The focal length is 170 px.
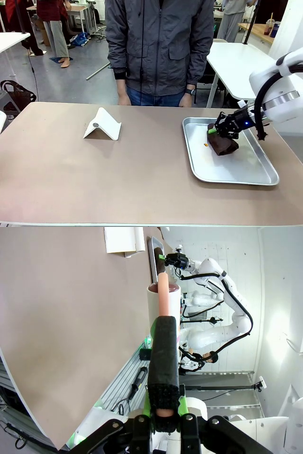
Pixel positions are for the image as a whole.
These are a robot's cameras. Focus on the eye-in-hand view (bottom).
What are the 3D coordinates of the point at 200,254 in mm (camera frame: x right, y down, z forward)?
(1055, -1922, 3272)

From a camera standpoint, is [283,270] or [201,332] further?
[283,270]

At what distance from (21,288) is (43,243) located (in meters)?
0.090

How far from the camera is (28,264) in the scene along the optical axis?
0.625ft

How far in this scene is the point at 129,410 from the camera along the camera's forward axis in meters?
0.867

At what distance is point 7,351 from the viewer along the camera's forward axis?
16.8cm

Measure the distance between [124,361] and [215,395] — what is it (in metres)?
3.563

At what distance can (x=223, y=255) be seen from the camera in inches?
123.45

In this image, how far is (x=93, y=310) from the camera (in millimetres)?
367

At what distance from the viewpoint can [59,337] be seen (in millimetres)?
269

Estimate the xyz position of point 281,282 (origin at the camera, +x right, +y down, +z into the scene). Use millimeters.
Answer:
(2270, -1047, 2248)

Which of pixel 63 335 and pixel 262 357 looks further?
pixel 262 357

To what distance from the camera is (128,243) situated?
0.422 meters

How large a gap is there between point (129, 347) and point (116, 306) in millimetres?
149

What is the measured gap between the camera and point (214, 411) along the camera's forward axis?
3101 millimetres

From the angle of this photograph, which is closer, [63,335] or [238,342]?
[63,335]

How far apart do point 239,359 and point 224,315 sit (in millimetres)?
1247
